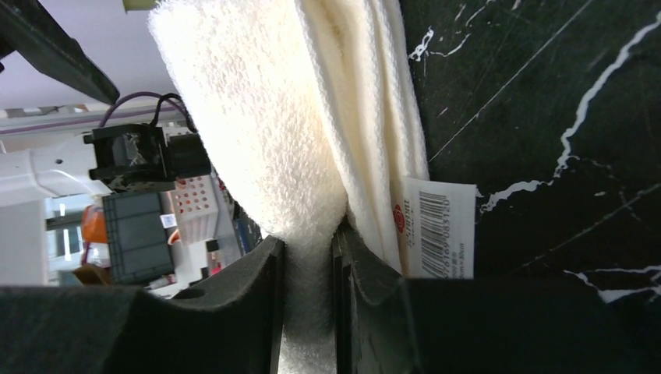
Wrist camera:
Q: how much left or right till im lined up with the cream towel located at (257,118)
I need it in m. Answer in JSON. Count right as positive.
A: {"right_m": -0.017}
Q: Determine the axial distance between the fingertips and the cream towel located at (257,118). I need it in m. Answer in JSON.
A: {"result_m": 0.012}
